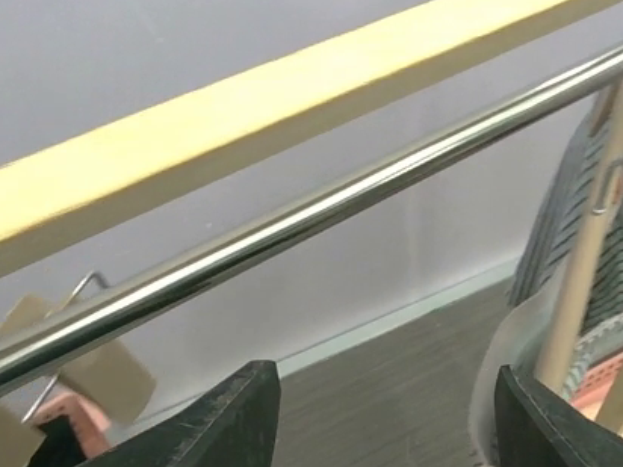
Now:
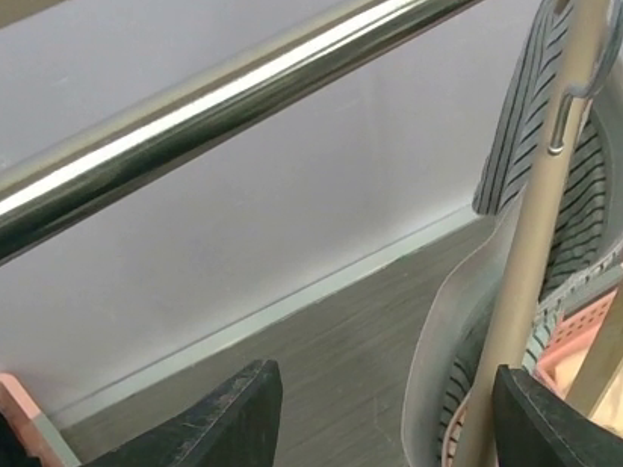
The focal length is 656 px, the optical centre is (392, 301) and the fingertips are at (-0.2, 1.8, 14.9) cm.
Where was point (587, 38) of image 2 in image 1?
[617, 135]
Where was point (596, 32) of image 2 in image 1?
out of view
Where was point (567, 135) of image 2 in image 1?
[609, 199]
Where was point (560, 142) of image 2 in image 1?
[603, 205]
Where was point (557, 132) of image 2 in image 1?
[601, 195]
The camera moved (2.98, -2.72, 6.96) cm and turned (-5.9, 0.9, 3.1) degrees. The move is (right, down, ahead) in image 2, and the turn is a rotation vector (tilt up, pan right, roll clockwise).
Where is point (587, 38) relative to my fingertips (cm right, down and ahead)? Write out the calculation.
Match in image 1: (617, 135)
Lens distortion: too large to triangulate
Depth by eye ≈ 14.6 cm
Right of the camera = (x - centre x) * depth / focal length = (587 - 392) * 14.6 / 656 = 4.3 cm
Down from the camera = (y - centre y) * depth / focal length = (38 - 301) * 14.6 / 656 = -5.9 cm
Offset = (right, down, depth) - fingertips = (4.3, -5.9, 14.6) - (-0.2, 1.8, 14.9) = (4.5, -7.7, -0.3) cm
Between the fingers? no
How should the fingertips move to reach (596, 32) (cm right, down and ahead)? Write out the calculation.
Match in image 1: out of view, so can't triangulate
Depth by eye ≈ 14.5 cm
Right of the camera = (x - centre x) * depth / focal length = (596 - 392) * 14.5 / 656 = 4.5 cm
Down from the camera = (y - centre y) * depth / focal length = (32 - 301) * 14.5 / 656 = -5.9 cm
Offset = (right, down, depth) - fingertips = (4.5, -5.9, 14.5) - (-0.2, 1.8, 14.9) = (4.7, -7.7, -0.4) cm
Between the fingers? no
